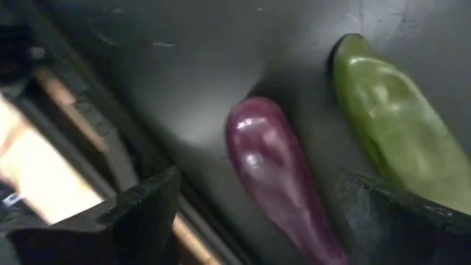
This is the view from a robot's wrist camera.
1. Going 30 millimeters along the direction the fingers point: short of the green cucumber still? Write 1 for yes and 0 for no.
0
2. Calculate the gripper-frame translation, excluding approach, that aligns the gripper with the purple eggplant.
10 millimeters right, 14 millimeters down.
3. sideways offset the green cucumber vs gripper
64 millimeters right.
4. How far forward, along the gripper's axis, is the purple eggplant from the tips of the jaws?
23 millimeters.
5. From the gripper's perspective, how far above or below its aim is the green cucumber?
20 millimeters up.
